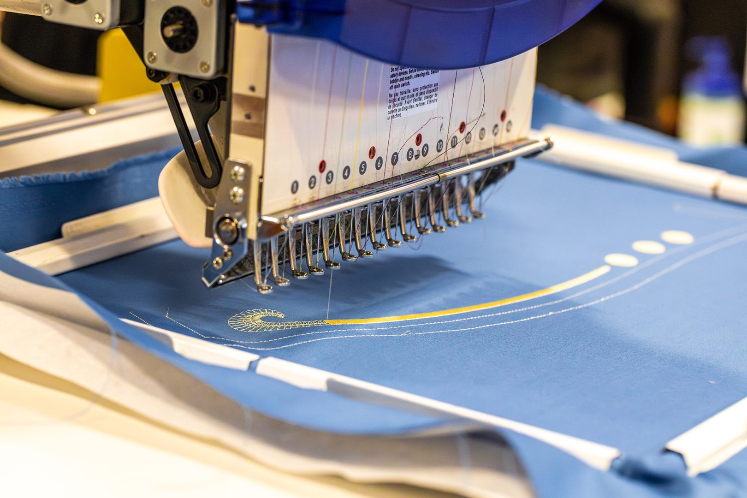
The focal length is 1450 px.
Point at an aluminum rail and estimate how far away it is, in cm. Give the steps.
Location: (397, 190)
Endpoints: (260, 230), (551, 143)
Apparent size = √((551 − 260)² + (230 − 143)²) = 304 px
Physical size ≈ 26.1 cm
Distance from the camera = focal length × physical size ÷ apparent size = 1450 × 26.1 ÷ 304 = 124.5 cm
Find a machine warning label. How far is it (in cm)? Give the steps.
Location: (412, 91)
Endpoints: (387, 109), (438, 72)
Apparent size = √((438 − 387)² + (109 − 72)²) = 63 px
Physical size ≈ 5.5 cm
Distance from the camera = focal length × physical size ÷ apparent size = 1450 × 5.5 ÷ 63 = 126.6 cm
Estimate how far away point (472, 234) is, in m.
1.529
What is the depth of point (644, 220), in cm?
160.5
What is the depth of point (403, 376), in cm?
117.5
